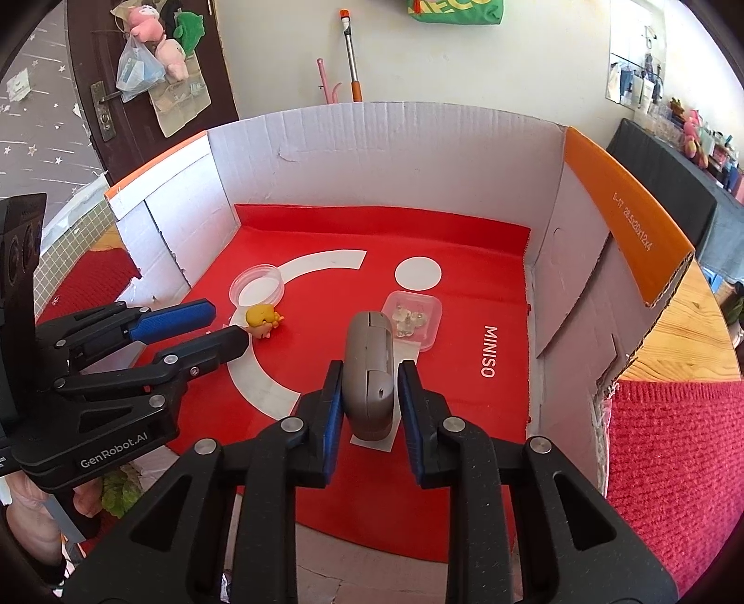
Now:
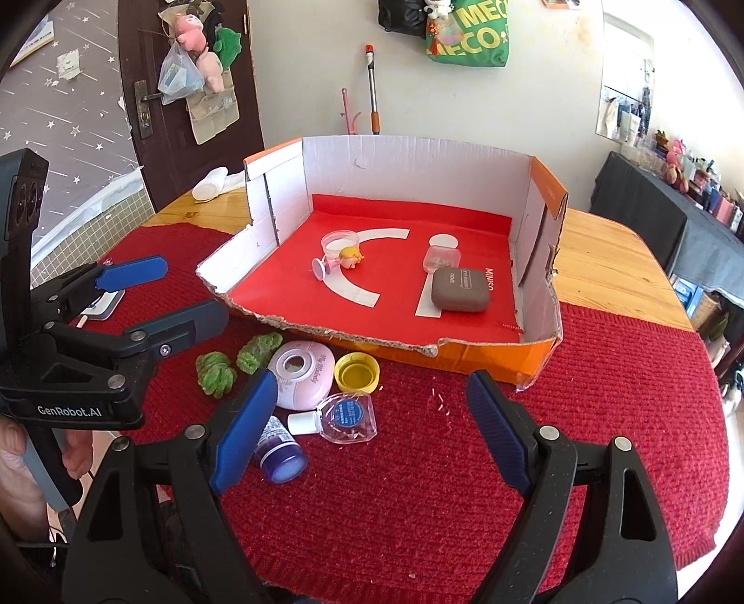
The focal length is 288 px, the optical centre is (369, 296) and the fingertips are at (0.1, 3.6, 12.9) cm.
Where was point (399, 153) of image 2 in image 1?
[341, 132]
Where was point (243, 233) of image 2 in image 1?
[128, 291]
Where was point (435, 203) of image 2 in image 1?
[408, 206]
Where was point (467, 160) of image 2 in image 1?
[454, 133]
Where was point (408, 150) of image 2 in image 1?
[354, 126]
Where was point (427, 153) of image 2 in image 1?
[385, 126]
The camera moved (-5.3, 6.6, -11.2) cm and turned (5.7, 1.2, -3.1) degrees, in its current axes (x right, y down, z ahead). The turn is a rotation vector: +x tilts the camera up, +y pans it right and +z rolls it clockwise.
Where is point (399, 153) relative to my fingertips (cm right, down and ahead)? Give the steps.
Match in image 1: (341, 132)
Lens distortion: too large to triangulate
Estimated depth ≈ 30.0 cm
Right of the camera ≈ 3.5 cm
Down from the camera ≈ -16.4 cm
Offset = (right, down, depth) − fingertips = (3.5, -16.4, 30.0) − (0.1, 3.6, 12.9) = (3.4, -20.0, 17.1) cm
Is that point where the fingertips would close? no
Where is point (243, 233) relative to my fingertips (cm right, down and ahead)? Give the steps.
Match in image 1: (128, 291)
Lens distortion: too large to triangulate
Estimated depth ≈ 26.3 cm
Right of the camera ≈ -12.5 cm
Down from the camera ≈ -6.4 cm
Offset = (right, down, depth) − fingertips = (-12.5, -6.4, 26.3) − (0.1, 3.6, 12.9) = (-12.6, -10.0, 13.4) cm
Is that point where the fingertips would close? no
